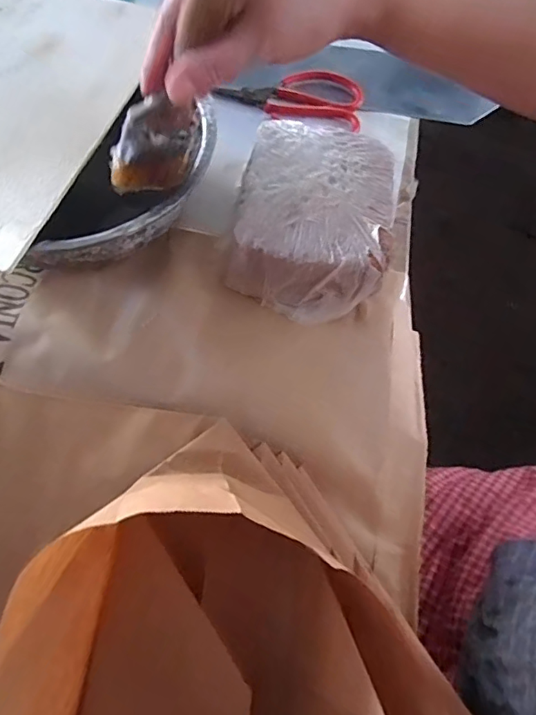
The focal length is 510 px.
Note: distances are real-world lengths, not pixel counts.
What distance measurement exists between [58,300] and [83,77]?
177 mm

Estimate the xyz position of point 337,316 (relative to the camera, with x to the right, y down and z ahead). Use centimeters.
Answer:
(5.2, -3.4, 38.2)

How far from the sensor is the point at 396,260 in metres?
0.42

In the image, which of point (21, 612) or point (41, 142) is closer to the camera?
point (21, 612)

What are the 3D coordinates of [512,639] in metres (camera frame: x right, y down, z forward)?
(0.139, 0.156, 0.321)

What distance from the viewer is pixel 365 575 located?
0.32m

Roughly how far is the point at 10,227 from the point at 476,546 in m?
0.39

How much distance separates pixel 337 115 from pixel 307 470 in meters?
0.34

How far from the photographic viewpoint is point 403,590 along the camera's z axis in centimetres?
33.0

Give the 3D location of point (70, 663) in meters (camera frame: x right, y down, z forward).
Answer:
(-0.083, 0.125, 0.232)

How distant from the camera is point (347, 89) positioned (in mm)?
493

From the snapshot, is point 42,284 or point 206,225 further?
point 206,225

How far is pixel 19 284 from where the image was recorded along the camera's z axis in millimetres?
371

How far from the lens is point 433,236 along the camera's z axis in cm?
130.7

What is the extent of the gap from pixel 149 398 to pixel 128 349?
40 millimetres

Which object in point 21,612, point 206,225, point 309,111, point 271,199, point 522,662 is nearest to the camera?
point 21,612

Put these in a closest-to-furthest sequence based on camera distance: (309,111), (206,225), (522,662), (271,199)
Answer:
(522,662), (271,199), (206,225), (309,111)

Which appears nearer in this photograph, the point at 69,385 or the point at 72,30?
the point at 69,385

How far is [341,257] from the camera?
0.34 meters

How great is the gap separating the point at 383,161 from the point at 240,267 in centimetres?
15.0

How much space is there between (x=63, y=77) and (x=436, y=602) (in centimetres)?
48.4

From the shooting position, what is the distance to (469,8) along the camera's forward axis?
0.809ft

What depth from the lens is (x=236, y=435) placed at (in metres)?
0.33
